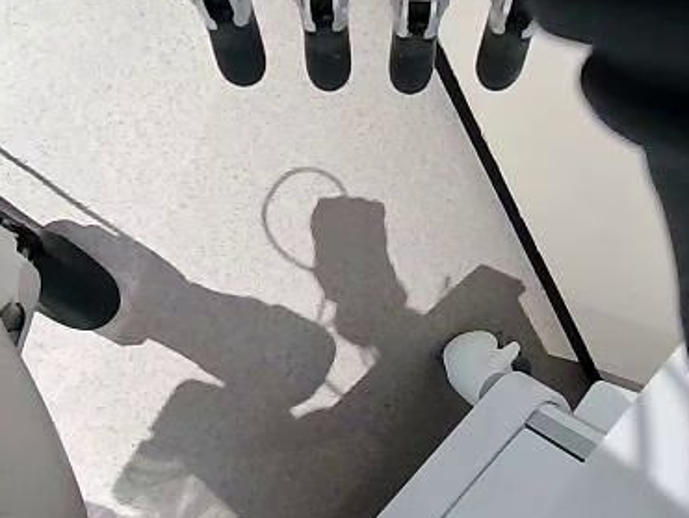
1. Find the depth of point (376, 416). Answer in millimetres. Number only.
808
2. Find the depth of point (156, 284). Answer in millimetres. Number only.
673
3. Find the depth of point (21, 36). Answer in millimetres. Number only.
583
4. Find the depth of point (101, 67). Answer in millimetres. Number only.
614
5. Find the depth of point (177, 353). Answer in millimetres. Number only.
694
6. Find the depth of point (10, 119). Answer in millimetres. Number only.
590
